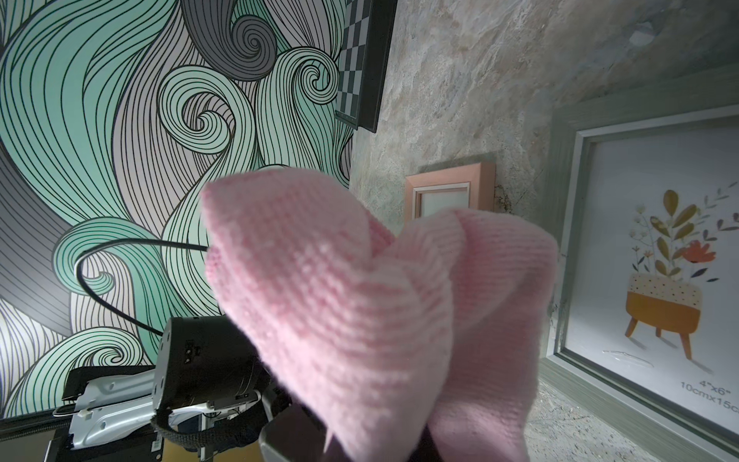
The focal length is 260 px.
1. Range to the point at <295, 120>?
Options: 39.3 centimetres | 63.4 centimetres
63.4 centimetres
2. Range to the point at <128, 136>?
Options: 113.2 centimetres | 534.6 centimetres | 52.1 centimetres | 246.0 centimetres
52.1 centimetres
3. Range to the point at <507, 116>?
Options: 12.1 centimetres | 23.1 centimetres
23.1 centimetres
4. Range to the point at <565, 414>?
Options: 19.6 centimetres | 13.7 centimetres
19.6 centimetres
5. Range to the point at <606, 48>?
Options: 3.9 centimetres | 16.7 centimetres | 8.1 centimetres | 34.6 centimetres
16.7 centimetres
6. Range to the point at <645, 347>?
Options: 27.6 centimetres | 15.3 centimetres
15.3 centimetres
